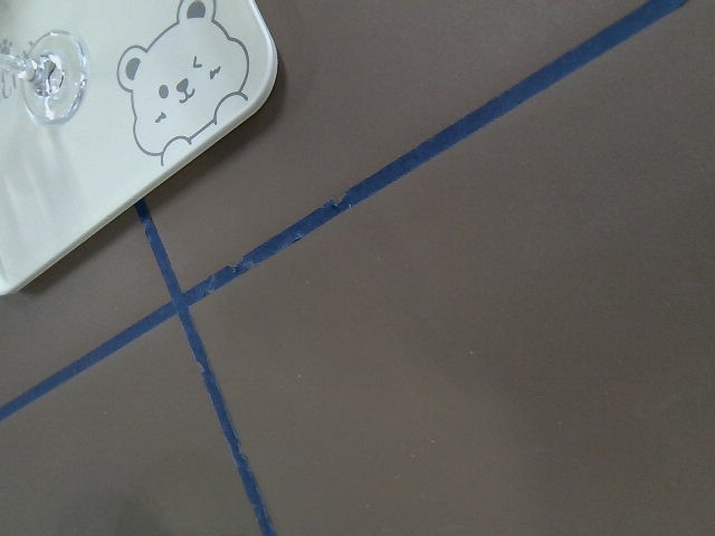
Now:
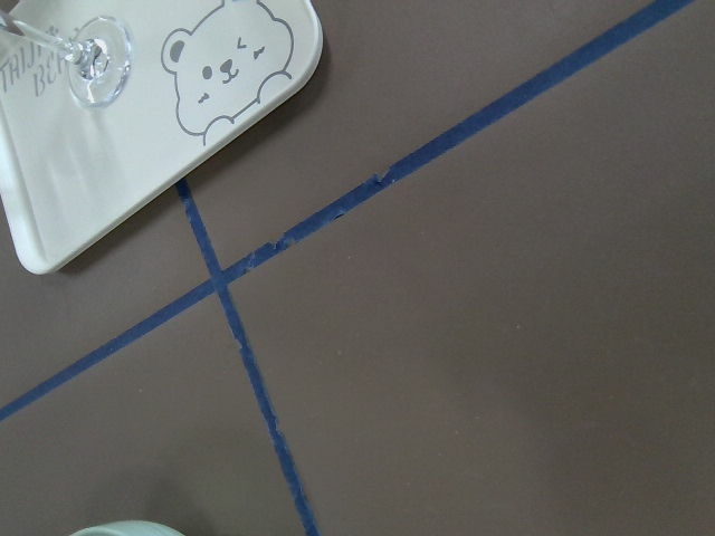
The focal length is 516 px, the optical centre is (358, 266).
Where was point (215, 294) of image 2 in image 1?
[176, 316]
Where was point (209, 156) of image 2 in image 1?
[167, 178]
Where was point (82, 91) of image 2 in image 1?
[37, 107]
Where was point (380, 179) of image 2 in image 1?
[337, 203]
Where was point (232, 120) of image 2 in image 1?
[190, 140]
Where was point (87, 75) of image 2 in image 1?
[43, 92]
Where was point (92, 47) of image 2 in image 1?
[46, 63]
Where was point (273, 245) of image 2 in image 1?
[232, 268]
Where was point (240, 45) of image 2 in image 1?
[196, 64]
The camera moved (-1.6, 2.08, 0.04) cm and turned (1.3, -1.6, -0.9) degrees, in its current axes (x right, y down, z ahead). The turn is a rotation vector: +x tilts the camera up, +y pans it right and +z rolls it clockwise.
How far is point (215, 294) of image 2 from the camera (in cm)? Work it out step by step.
Same point in image 1: (176, 316)
Lens distortion: small
Without the rotation = (176, 316) rotated by (-1.3, 1.6, 0.9) degrees = (191, 325)
Disparity in y = 325 − 294 = 31 px
Pixels from centre = 325 − 266 = 59 px
Depth = (focal length × move down − pixels from centre × move ahead) / disparity = (516 × 2.08 − 59 × 0.04) / 31 = (1073.28 − 2.36) / 31 = 1070.92 / 31 = 34.5 cm
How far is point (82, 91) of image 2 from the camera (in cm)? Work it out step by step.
Same point in image 1: (37, 107)
Lens distortion: small
Without the rotation = (37, 107) rotated by (-1.3, 1.6, 0.9) degrees = (61, 117)
Disparity in y = 117 − 91 = 26 px
Pixels from centre = 117 − 266 = -149 px
Depth = (focal length × move down − pixels from centre × move ahead) / disparity = (516 × 2.08 − (-149) × 0.04) / 26 = (1073.28 − (-5.96)) / 26 = 1079.24 / 26 = 41.5 cm
